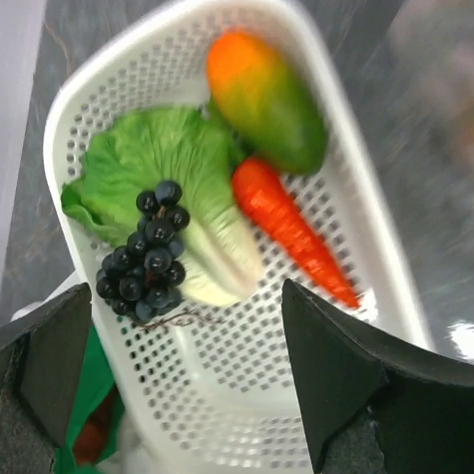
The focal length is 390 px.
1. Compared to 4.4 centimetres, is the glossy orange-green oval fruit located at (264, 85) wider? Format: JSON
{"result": true}
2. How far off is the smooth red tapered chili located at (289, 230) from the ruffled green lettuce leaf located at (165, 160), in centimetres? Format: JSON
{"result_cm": 11}
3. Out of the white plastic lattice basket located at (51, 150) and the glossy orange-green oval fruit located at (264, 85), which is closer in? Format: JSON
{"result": "glossy orange-green oval fruit"}
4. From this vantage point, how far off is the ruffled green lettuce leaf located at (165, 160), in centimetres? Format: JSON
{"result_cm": 28}
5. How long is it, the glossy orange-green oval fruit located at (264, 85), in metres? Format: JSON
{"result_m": 0.11}
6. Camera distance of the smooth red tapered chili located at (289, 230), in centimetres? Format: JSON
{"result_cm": 30}
